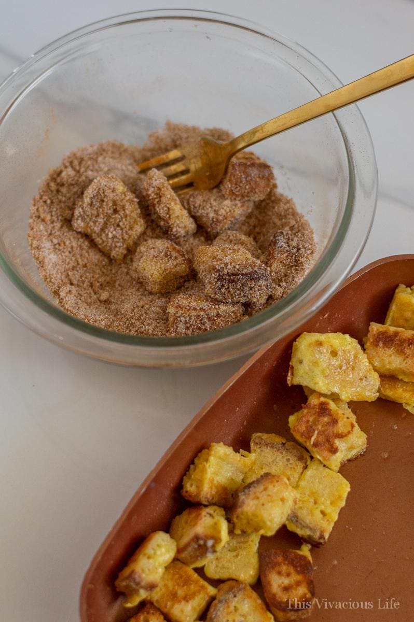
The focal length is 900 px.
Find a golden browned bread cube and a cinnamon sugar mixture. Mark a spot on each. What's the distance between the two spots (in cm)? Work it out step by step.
Golden browned bread cube: at (333, 367), depth ≈ 44.3 cm
Cinnamon sugar mixture: at (165, 239), depth ≈ 48.5 cm
Gap across the image ≈ 10.8 cm
Depth gap = 48.5 - 44.3 = 4.2 cm
Distance = √(gap across the image² + depth gap²) = √(10.8² + 4.2²) = 11.6 cm
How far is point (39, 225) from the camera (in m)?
0.485
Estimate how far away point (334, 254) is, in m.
0.439
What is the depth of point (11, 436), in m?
0.473
